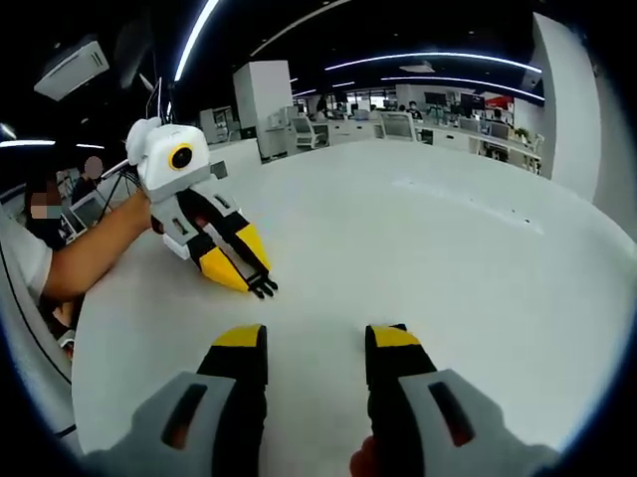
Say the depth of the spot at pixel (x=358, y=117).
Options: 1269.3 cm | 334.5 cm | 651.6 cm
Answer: 334.5 cm
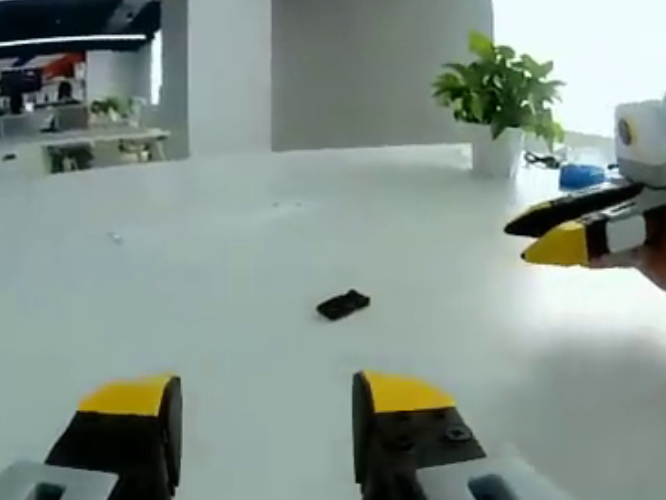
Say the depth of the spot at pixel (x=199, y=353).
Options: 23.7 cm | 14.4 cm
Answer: 23.7 cm
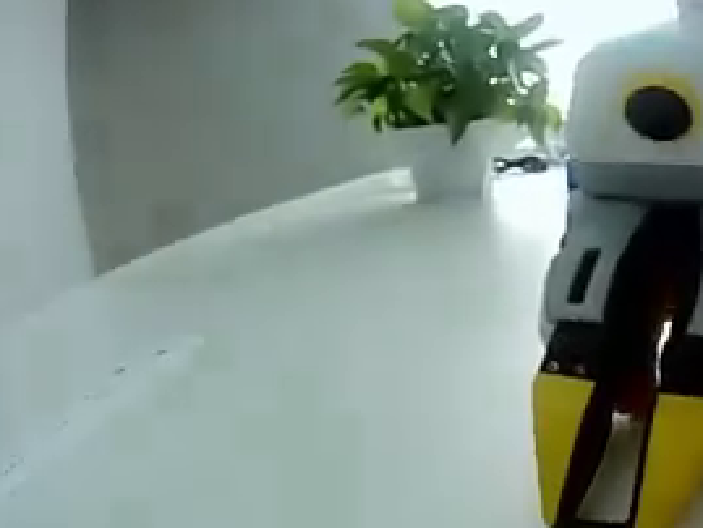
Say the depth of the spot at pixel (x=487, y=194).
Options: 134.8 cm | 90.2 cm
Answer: 90.2 cm
